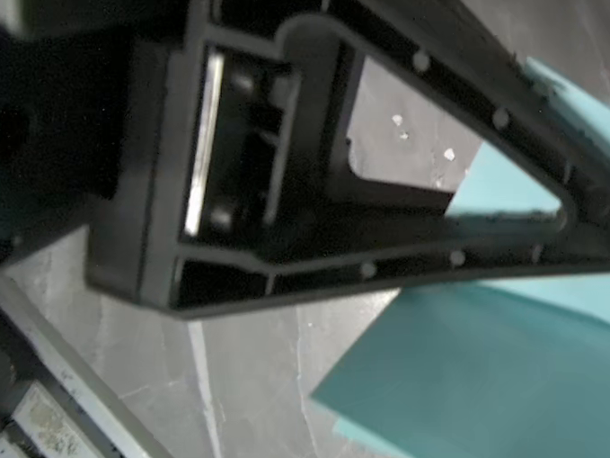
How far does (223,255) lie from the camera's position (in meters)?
0.109

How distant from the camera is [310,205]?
4.68 inches

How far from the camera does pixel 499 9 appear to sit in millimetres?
234

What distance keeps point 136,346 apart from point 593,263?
272 mm

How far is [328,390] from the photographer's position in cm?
11.7

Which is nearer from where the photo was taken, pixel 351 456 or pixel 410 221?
pixel 410 221

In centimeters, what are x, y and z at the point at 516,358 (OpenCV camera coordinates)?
(3.9, 2.4, 11.2)

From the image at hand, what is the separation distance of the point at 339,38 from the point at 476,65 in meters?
0.023

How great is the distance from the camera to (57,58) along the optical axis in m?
0.091

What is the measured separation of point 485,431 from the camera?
10.6 cm

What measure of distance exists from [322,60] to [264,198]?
24mm

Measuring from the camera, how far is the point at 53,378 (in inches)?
14.53

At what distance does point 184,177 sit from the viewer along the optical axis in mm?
102

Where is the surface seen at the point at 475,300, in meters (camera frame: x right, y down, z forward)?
(0.034, 0.014, 0.121)

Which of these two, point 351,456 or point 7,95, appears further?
point 351,456

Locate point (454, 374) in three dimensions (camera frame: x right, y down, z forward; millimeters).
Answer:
(27, 26, 113)

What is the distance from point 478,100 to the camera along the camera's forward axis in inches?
3.89

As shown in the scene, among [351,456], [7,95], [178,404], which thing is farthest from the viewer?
[178,404]

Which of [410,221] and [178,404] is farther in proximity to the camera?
[178,404]

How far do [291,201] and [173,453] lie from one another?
0.792 feet

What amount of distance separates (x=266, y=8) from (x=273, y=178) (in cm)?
2.5

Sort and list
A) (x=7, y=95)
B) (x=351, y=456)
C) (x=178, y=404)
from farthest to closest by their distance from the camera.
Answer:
(x=178, y=404) → (x=351, y=456) → (x=7, y=95)

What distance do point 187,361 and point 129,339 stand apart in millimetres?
34
